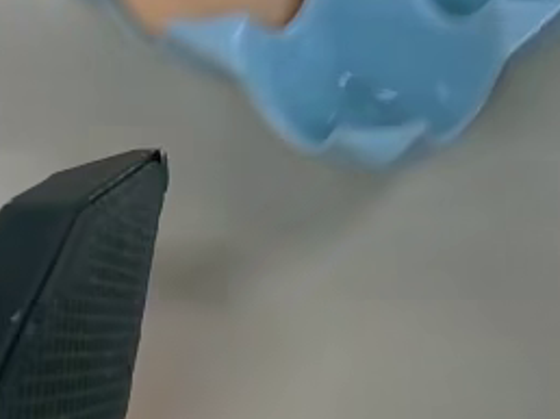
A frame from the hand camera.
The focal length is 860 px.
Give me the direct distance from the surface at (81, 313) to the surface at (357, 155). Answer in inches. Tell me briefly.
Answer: distance from the surface at (81, 313) to the surface at (357, 155) is roughly 3.7 inches
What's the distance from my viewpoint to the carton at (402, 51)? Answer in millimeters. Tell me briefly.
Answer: From where the picture was taken, the carton at (402, 51) is about 179 millimeters away.
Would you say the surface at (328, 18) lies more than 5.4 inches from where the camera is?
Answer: yes
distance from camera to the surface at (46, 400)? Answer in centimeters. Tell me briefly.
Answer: The camera is separated from the surface at (46, 400) by 7.0 centimeters.
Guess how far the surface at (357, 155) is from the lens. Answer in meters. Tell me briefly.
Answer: The depth of the surface at (357, 155) is 0.165 meters.
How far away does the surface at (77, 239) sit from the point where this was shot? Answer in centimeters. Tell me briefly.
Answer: From where the picture was taken, the surface at (77, 239) is about 7.7 centimeters away.
